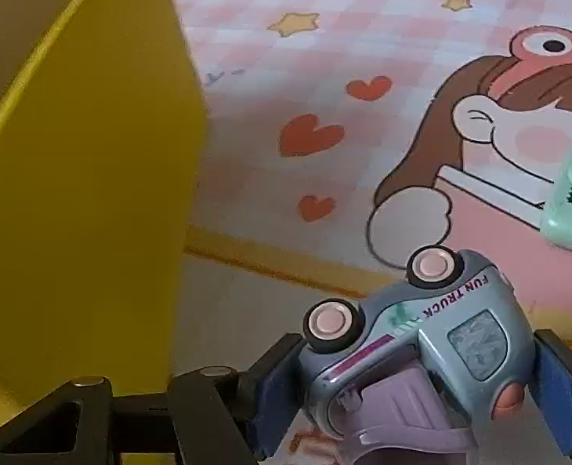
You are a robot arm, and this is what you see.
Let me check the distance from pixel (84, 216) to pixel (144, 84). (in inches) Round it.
3
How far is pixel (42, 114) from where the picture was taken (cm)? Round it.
15
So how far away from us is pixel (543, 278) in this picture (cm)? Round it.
20
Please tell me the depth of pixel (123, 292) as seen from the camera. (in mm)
189
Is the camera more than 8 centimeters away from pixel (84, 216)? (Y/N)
Y
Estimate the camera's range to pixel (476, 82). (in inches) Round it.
11
